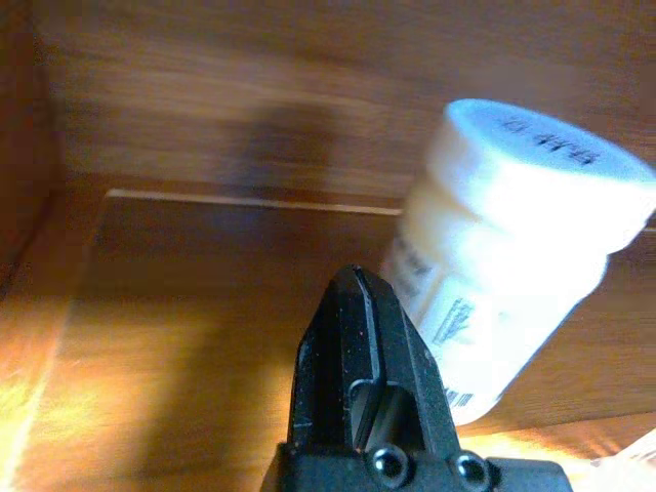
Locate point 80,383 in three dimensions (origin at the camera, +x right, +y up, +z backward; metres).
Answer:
(-0.076, -0.042, -0.122)

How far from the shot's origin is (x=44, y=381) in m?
0.120

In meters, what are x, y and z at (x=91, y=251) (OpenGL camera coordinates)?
(-0.099, -0.002, -0.168)

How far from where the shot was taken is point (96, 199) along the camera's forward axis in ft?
0.638

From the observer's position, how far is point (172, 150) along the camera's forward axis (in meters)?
0.200

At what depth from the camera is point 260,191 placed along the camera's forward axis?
0.222 metres

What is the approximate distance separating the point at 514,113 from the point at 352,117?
0.345 ft

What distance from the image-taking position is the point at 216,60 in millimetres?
177

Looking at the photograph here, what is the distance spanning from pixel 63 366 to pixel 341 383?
10.5 centimetres

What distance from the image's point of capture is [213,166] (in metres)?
0.210

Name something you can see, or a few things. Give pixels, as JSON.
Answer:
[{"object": "bottle", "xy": [514, 257]}]

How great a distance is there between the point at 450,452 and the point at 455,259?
4.7 centimetres

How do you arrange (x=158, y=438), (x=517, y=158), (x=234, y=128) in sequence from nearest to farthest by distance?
(x=517, y=158)
(x=158, y=438)
(x=234, y=128)

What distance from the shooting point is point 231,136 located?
7.94 inches

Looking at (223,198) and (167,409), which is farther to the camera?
(223,198)

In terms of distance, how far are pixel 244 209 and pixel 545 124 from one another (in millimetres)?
144

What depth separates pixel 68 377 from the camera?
0.404 feet
